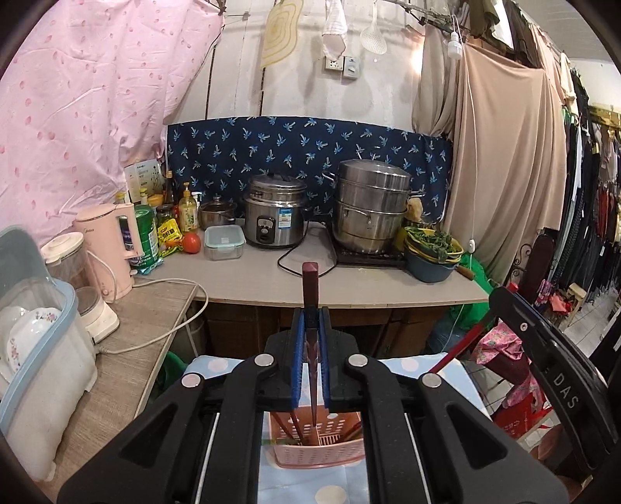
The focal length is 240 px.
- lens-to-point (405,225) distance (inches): 36.2
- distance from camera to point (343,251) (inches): 34.8
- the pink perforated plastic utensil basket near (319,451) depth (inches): 9.2
